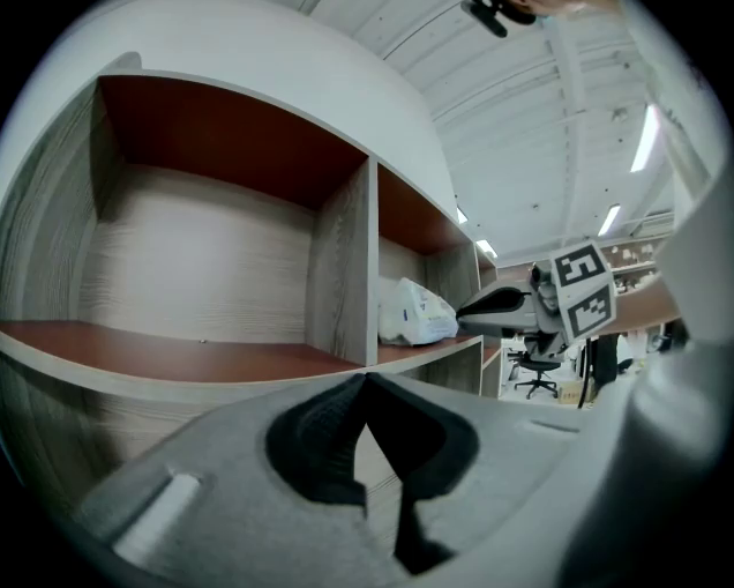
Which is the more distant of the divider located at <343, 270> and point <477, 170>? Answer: That would be point <477, 170>.
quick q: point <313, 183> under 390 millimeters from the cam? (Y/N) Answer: Y.
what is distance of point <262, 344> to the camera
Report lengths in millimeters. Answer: The depth is 177 millimeters.
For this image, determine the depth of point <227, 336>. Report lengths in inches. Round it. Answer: I'd estimate 6 inches.
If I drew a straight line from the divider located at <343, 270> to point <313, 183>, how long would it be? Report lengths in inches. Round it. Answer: My estimate is 5 inches.
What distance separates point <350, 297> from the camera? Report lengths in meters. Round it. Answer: Looks like 0.15 meters.
